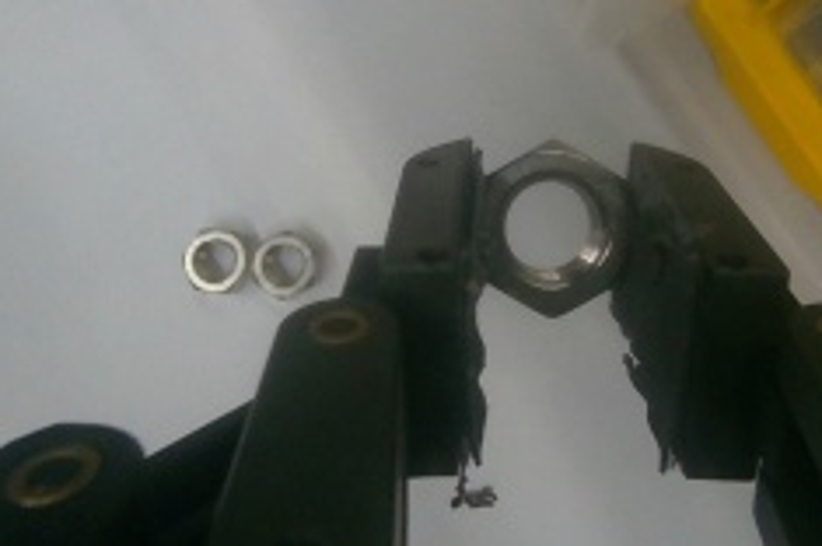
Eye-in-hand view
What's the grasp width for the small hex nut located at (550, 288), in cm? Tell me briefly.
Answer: For the small hex nut located at (550, 288), the width is 1.9 cm.
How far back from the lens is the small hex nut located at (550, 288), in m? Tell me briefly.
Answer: The distance from the camera to the small hex nut located at (550, 288) is 0.093 m.
